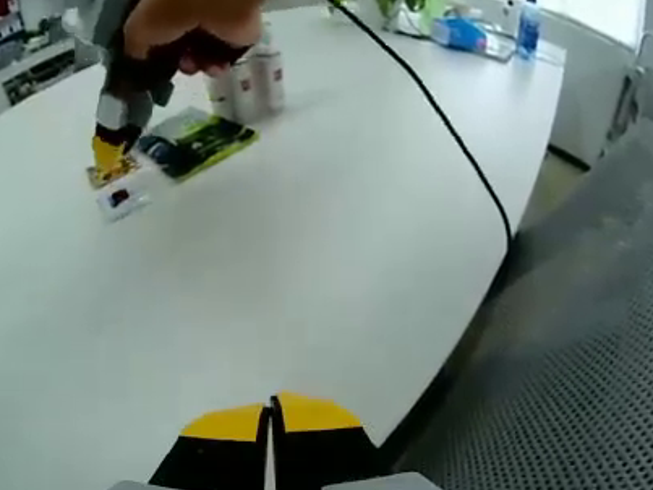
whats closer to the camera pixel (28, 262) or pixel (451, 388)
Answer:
pixel (451, 388)
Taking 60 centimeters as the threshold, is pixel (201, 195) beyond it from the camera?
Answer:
Nope.
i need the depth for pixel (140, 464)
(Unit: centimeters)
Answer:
13.9
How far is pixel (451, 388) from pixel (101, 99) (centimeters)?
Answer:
31.3
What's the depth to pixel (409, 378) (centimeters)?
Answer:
18.8
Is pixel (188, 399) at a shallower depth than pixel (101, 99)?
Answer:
Yep.
